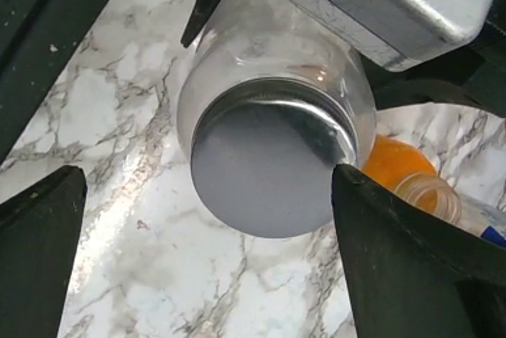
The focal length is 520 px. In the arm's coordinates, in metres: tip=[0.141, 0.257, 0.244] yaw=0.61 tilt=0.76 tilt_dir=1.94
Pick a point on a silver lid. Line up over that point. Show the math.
Silver lid: at (271, 140)
Where the gripper would land: (199, 169)
Offset right in the image: about 0.020 m
Offset up in the image: about 0.009 m
Image right, in the arm's axes = (cos(yaw), sin(yaw)) = (cos(0.61), sin(0.61)) = (0.820, 0.573)
Image up, in the arm's axes = (-sin(yaw), cos(yaw)) = (-0.573, 0.820)
Move = offset right * image right + offset up * image up = 0.020 * (0.820, 0.573) + 0.009 * (-0.573, 0.820) = (0.011, 0.019) m
Target = tip + move = (0.141, 0.257) + (0.011, 0.019) = (0.152, 0.276) m
Length of the move = sqrt(0.011^2 + 0.019^2) = 0.022 m
Lined up before moving (within 0.02 m)? 0.022 >= 0.02, so no
